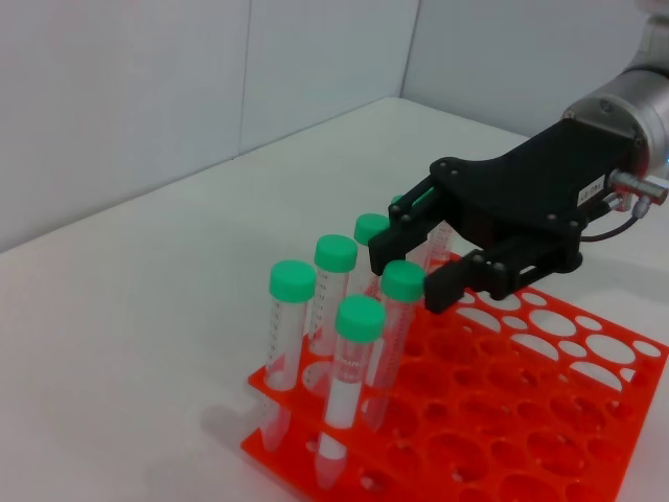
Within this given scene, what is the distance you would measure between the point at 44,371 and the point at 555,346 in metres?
0.310

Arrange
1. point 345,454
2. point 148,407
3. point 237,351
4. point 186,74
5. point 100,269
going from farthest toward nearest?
point 186,74 > point 100,269 > point 237,351 > point 148,407 > point 345,454

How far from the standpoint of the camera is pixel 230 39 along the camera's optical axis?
59.7 centimetres

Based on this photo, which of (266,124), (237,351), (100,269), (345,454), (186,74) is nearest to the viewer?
(345,454)

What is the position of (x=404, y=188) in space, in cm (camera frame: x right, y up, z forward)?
(8.2, 7.0, 68.5)

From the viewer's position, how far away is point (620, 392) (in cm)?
38.9

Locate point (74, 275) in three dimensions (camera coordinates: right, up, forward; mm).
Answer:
(-179, -15, 455)

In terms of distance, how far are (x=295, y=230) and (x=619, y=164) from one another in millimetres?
294

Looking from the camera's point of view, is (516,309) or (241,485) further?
(516,309)

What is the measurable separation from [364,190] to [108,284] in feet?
0.983

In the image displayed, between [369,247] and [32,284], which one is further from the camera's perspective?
[32,284]

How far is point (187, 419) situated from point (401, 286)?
0.151 metres

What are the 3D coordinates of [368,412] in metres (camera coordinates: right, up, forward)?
(0.021, -0.081, 0.326)

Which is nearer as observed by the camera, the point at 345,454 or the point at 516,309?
the point at 345,454

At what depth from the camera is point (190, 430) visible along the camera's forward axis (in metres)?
0.349

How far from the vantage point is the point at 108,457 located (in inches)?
12.79

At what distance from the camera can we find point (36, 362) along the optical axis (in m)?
0.375

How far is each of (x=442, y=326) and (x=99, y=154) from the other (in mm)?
304

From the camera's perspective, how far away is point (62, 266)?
0.461 metres

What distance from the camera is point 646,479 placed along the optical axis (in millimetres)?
376

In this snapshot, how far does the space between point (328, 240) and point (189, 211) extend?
0.278 m

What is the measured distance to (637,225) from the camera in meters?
0.697

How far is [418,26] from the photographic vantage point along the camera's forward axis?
3.116 ft
